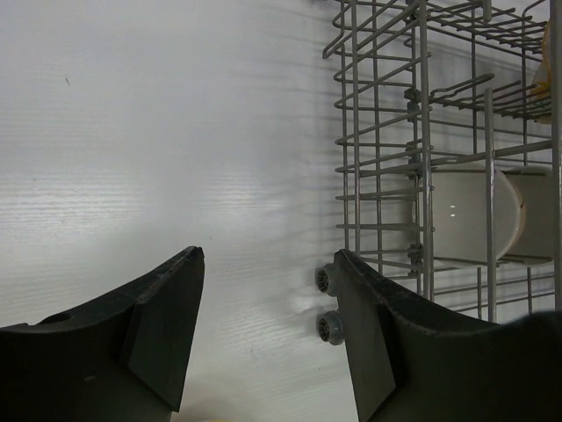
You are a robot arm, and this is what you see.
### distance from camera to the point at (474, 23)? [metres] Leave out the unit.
0.473

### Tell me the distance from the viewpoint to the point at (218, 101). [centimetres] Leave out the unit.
34.5

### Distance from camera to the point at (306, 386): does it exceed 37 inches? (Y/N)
N

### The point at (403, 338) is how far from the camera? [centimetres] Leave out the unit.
6.8

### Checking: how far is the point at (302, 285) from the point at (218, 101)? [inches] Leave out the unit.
8.4

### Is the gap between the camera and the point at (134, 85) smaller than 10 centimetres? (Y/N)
N

